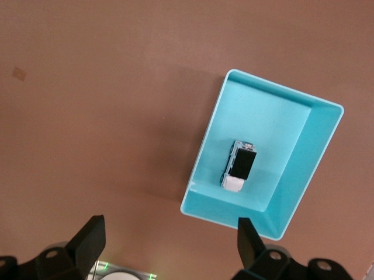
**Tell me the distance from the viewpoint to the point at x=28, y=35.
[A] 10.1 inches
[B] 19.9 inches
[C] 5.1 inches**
B

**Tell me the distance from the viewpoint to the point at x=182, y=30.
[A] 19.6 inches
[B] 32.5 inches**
A

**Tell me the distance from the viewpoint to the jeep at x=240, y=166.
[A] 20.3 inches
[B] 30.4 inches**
A

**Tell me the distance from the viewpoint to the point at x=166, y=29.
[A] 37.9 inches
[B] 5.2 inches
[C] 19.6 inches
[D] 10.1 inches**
C

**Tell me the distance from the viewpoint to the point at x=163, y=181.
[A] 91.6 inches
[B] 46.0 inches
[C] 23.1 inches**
C

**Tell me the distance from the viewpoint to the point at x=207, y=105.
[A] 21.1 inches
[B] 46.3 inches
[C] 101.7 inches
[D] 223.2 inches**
A

